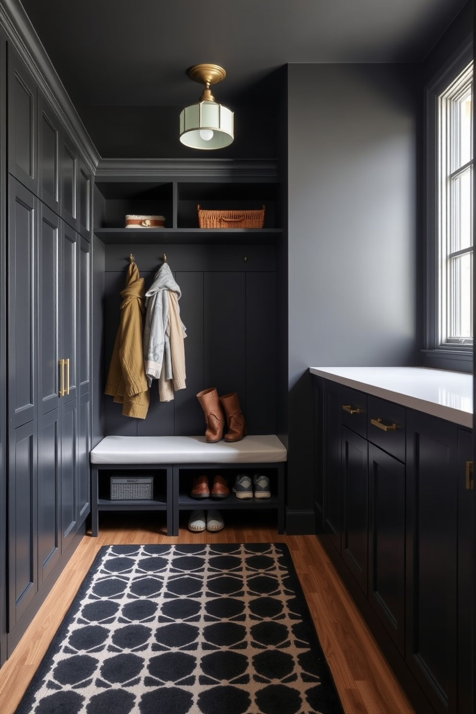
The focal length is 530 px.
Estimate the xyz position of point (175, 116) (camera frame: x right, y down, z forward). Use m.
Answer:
(-0.39, -1.49, 3.27)

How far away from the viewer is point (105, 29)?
8.25 ft

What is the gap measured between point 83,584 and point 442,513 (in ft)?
5.50

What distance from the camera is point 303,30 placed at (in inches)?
100

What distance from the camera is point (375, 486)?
5.87 feet

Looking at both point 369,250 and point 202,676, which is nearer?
point 202,676

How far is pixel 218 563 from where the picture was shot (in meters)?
2.52

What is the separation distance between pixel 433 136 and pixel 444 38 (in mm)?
442

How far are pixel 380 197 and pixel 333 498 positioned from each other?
1623 mm

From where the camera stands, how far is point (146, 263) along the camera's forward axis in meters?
3.35

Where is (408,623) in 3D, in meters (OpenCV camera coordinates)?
(0.48, 0.74, 1.47)

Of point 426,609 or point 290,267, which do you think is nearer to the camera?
point 426,609

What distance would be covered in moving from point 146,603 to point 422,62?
301cm

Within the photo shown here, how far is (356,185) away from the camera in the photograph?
9.43 feet

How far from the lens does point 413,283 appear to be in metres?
2.89

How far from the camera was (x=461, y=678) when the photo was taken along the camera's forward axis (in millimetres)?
1131

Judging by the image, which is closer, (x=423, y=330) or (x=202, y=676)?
(x=202, y=676)

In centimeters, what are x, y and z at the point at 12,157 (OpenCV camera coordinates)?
(-75, -67, 176)

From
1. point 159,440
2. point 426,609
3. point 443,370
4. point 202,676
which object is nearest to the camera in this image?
point 426,609

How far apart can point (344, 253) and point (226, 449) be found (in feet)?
4.13

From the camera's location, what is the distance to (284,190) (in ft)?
9.73

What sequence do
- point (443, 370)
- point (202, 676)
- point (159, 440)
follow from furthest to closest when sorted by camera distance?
point (159, 440)
point (443, 370)
point (202, 676)

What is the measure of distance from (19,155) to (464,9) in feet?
6.71
